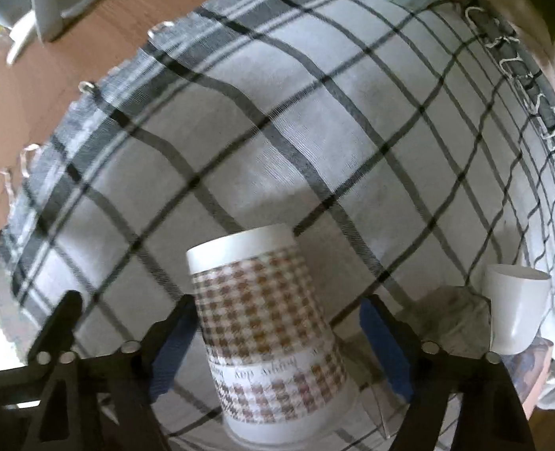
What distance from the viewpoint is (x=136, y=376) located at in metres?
0.059

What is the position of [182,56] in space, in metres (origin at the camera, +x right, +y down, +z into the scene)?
(-0.067, -0.119, 0.132)

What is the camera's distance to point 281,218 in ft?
0.454

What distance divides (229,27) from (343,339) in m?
0.234

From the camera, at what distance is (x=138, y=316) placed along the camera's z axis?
5.21 inches

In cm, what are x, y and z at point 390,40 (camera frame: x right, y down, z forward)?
(9.4, -15.6, 14.4)

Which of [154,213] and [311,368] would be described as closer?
[311,368]

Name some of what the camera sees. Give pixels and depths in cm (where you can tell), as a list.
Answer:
- paper cup (268, 332): 8.2 cm
- plaid cloth (275, 139): 13.7 cm
- white cup (513, 309)

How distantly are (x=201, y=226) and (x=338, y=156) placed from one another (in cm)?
9.1

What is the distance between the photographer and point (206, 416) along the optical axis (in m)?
0.135

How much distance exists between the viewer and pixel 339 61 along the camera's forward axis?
14.0 cm

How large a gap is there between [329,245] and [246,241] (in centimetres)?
6.5

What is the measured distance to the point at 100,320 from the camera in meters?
0.130

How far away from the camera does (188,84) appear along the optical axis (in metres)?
0.133

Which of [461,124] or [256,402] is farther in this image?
[461,124]

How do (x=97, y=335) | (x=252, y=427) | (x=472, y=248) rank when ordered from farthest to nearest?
(x=472, y=248), (x=97, y=335), (x=252, y=427)

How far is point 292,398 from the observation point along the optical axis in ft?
0.246

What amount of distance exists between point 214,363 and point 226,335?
0.018 m
